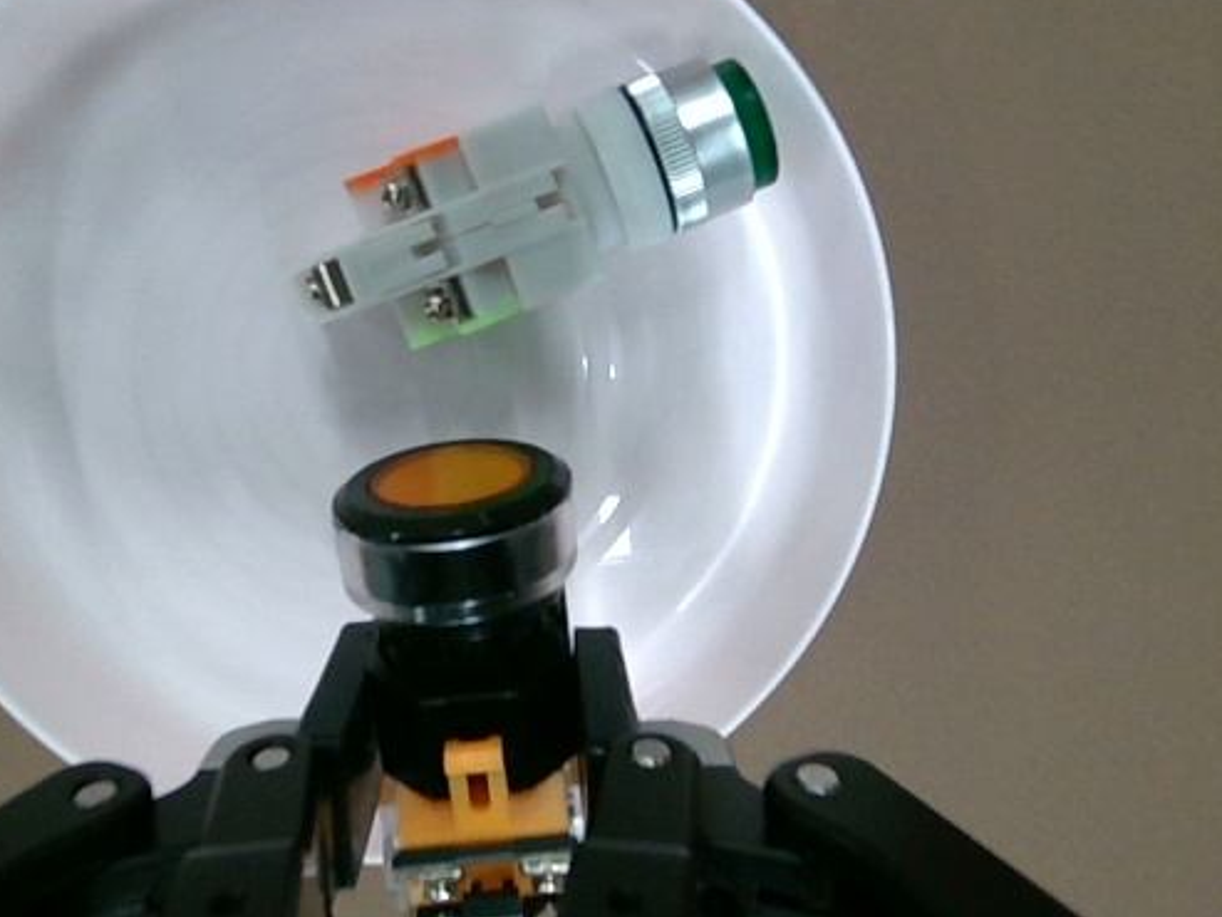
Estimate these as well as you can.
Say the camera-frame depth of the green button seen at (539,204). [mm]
150 mm
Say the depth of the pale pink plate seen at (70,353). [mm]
183 mm
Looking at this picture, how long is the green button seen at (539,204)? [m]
0.080 m
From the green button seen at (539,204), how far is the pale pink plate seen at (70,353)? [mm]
99 mm
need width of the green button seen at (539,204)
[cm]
2.8 cm
